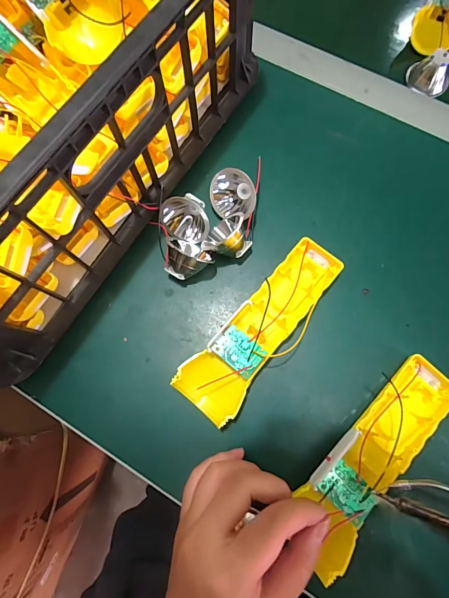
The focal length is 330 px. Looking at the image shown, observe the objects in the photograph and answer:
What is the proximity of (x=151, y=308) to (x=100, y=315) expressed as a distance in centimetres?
4.3

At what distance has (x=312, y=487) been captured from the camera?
0.746 feet

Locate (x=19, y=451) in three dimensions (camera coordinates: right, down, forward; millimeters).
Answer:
(-299, 223, 504)

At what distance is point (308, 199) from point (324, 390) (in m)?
0.177

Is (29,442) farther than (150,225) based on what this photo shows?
Yes

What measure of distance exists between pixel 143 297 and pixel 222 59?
237 mm

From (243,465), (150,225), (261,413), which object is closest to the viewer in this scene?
(243,465)

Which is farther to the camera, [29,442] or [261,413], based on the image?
[29,442]

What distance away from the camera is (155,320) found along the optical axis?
0.950 ft

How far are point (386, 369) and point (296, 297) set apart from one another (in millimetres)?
94

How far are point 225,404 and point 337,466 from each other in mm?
89

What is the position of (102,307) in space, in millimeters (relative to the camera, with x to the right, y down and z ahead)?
(-105, 7, 291)

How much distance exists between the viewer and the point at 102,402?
0.908 feet

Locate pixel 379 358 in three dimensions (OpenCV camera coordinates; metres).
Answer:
(0.129, 0.050, 0.274)

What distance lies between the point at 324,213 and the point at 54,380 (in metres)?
0.279

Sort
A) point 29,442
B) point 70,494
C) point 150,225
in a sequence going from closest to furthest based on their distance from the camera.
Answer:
1. point 150,225
2. point 29,442
3. point 70,494

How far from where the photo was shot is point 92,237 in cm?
29.2

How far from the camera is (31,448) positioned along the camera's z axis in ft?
1.744

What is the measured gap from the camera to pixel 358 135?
32.7 cm

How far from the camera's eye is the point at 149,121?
241 millimetres

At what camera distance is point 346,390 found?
0.269 m

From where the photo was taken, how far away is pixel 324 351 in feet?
0.912

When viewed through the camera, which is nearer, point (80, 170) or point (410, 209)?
point (80, 170)
